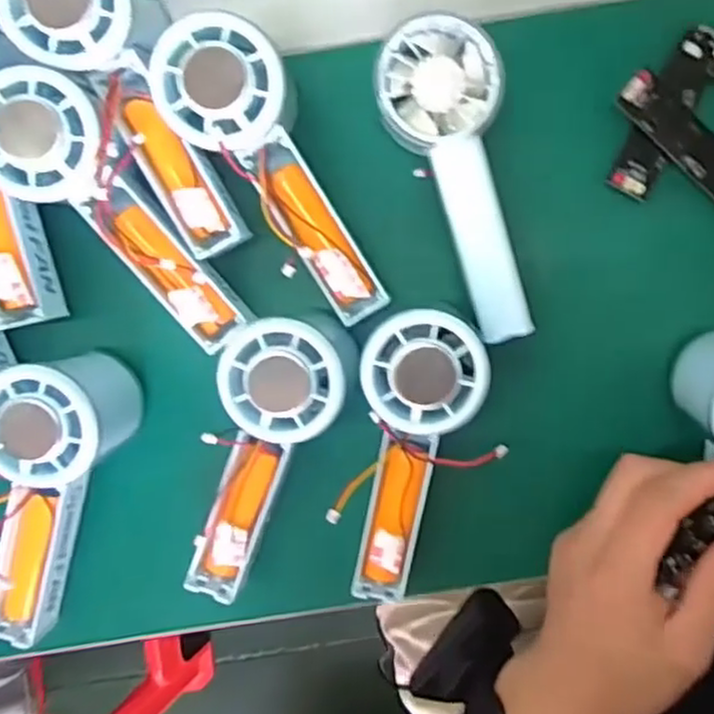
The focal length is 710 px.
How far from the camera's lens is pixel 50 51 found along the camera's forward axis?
1.102 ft

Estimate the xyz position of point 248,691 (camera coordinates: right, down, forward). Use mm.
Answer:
(-213, 676, 1460)

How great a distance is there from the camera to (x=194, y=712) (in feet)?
4.80

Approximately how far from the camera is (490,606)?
40.7 cm

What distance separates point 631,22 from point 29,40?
31.2 centimetres

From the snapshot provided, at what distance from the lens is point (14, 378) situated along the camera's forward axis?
347 millimetres

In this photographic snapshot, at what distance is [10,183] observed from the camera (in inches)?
13.47

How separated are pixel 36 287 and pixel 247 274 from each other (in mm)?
102

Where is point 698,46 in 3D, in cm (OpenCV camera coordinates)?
(17.5, -15.9, 34.4)

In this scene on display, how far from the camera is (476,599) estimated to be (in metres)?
0.41

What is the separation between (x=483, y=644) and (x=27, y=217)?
32.8 centimetres

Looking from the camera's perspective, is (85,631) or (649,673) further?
(85,631)

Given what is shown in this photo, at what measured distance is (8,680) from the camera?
73.0 cm

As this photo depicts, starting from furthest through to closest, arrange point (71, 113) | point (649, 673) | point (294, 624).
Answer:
1. point (294, 624)
2. point (71, 113)
3. point (649, 673)

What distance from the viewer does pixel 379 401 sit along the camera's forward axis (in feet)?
1.07

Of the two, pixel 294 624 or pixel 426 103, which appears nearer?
pixel 426 103

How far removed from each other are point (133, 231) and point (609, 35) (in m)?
0.28

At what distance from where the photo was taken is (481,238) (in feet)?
1.10

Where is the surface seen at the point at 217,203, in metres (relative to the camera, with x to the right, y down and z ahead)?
(-0.067, -0.075, 0.357)

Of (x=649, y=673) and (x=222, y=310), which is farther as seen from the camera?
(x=222, y=310)

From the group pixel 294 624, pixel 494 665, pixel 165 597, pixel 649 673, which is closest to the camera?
pixel 649 673

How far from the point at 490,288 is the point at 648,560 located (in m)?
0.14

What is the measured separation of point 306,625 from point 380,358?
3.514 ft
